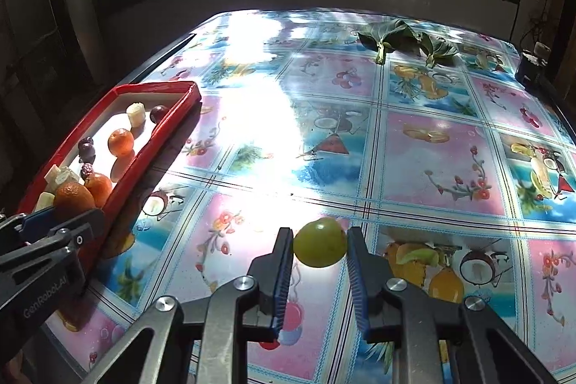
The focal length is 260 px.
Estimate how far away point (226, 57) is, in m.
0.428
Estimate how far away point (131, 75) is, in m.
0.427
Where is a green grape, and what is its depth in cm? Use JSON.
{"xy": [320, 243], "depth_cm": 11.3}
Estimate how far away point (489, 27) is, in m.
1.012
